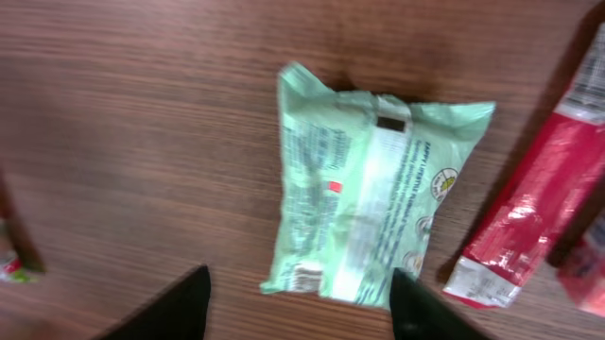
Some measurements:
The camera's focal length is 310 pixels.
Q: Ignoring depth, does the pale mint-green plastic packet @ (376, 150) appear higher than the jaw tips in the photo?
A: yes
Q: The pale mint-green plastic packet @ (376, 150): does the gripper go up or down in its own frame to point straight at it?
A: up
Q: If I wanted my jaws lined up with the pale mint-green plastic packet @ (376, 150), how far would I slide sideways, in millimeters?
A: 29 mm right
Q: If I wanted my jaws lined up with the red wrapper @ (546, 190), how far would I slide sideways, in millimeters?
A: 108 mm right
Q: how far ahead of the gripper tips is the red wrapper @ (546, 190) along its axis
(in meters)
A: 0.046 m
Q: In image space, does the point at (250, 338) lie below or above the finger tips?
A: below
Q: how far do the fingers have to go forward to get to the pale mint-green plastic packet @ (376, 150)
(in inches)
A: 1.4 in
